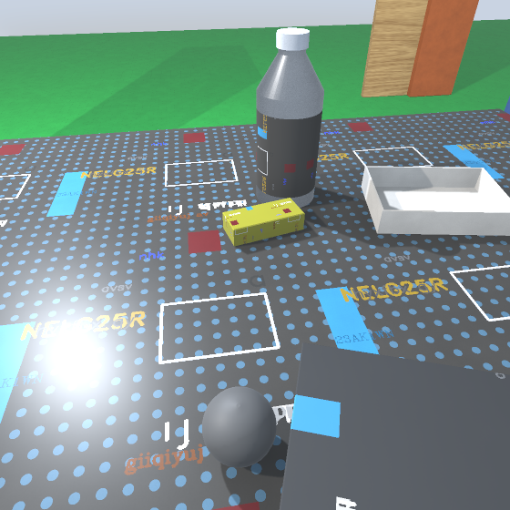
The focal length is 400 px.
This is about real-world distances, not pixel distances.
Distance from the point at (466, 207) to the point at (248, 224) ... 0.249m
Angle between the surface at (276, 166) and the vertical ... 0°
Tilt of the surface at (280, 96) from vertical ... 30°
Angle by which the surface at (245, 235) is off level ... 90°
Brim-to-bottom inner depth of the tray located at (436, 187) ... 0.025m
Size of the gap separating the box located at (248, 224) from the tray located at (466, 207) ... 0.075m
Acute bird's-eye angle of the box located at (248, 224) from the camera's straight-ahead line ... 68°
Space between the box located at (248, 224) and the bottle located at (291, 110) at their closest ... 0.008m
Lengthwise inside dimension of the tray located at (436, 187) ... 0.132m
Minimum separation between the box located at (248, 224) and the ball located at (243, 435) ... 0.173m
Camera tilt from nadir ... 51°
